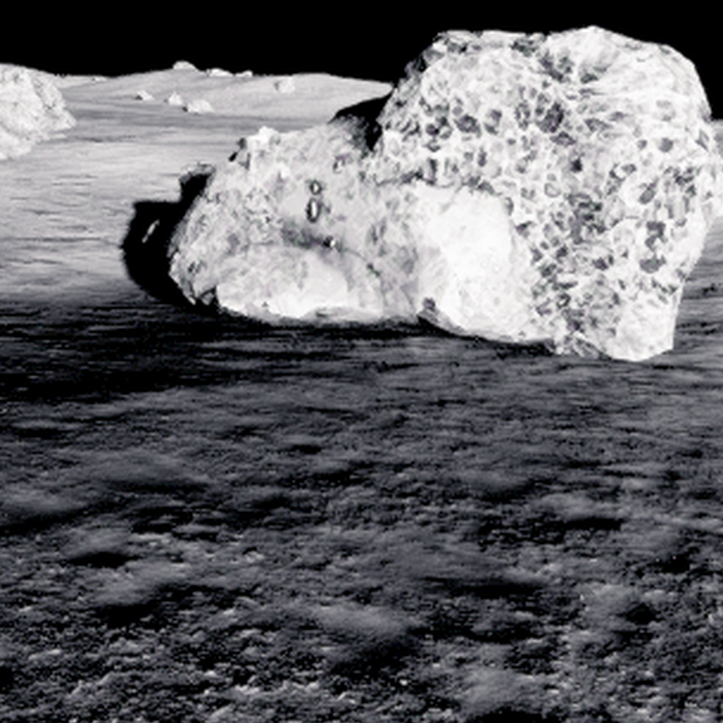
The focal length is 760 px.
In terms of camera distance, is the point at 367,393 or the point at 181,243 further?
the point at 181,243

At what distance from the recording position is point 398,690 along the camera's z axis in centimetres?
620

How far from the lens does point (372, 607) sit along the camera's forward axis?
7313 mm

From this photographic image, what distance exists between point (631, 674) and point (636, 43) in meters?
14.4

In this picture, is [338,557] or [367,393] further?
[367,393]

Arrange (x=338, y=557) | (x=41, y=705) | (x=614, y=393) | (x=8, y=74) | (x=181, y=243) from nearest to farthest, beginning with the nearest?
(x=41, y=705), (x=338, y=557), (x=614, y=393), (x=181, y=243), (x=8, y=74)

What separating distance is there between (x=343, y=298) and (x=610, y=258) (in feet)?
19.5

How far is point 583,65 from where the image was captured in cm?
1606

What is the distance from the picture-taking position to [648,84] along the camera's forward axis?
15.8 metres

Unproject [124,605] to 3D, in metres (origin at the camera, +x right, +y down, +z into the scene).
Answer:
(-2.15, 2.17, 6.90)

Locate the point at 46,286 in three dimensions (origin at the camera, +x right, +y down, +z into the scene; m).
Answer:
(-11.88, -2.86, 27.58)

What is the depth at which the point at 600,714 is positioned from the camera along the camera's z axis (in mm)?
6220

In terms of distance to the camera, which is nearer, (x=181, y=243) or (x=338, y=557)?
(x=338, y=557)

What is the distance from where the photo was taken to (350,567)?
8001 millimetres

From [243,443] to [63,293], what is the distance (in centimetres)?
1803

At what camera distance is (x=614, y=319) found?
17.1 metres

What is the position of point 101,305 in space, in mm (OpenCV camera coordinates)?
(-8553, -1877, 24179)

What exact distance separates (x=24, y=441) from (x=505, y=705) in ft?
24.8

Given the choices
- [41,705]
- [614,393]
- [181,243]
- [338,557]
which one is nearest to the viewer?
[41,705]

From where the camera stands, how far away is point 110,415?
12215 mm

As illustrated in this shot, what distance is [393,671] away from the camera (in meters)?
6.42

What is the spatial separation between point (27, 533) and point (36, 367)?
7.78 meters

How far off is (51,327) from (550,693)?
55.5 ft
